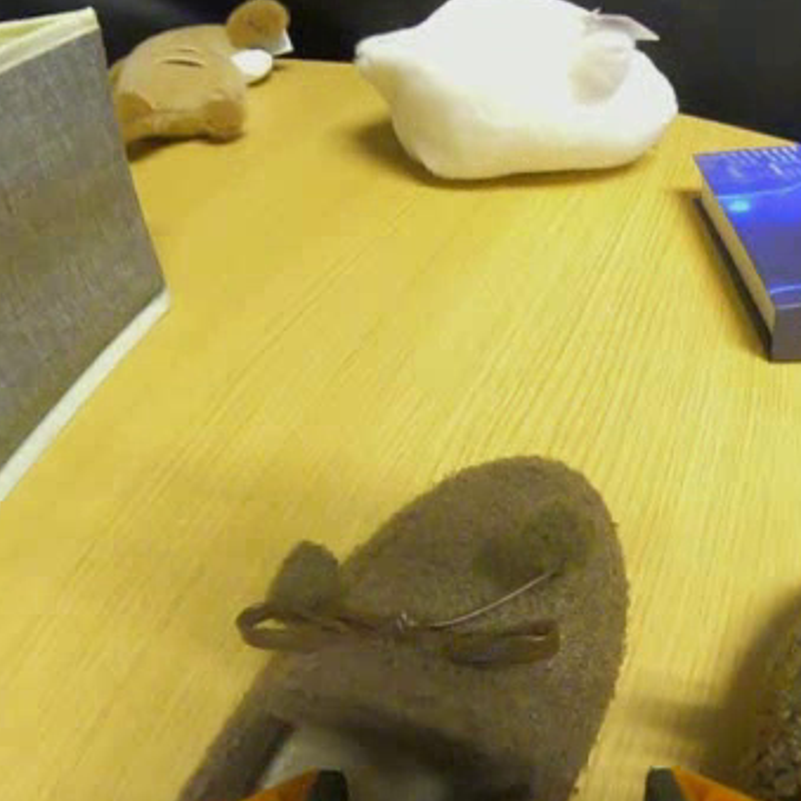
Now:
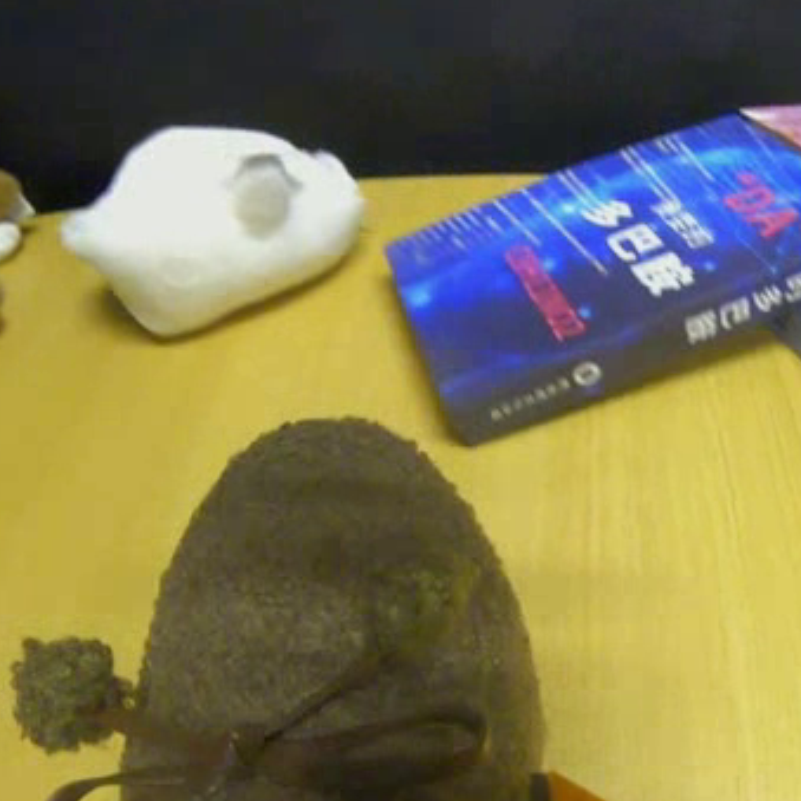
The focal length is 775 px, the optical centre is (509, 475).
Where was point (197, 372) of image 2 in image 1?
[468, 220]
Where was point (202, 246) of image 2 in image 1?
[521, 93]
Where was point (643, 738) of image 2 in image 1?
out of view
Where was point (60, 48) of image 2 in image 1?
out of view
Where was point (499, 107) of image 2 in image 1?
[800, 76]
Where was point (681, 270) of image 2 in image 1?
out of view
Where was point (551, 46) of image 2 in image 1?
out of view
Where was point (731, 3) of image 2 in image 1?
out of view
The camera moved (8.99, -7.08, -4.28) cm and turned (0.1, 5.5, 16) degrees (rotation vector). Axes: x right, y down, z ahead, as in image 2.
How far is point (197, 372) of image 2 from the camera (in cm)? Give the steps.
Same point in image 1: (468, 220)
Lens distortion: too large to triangulate
Depth ~ 45.4 cm
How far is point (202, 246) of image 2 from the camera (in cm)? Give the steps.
Same point in image 1: (521, 93)
Lens distortion: too large to triangulate
Depth ~ 42.4 cm
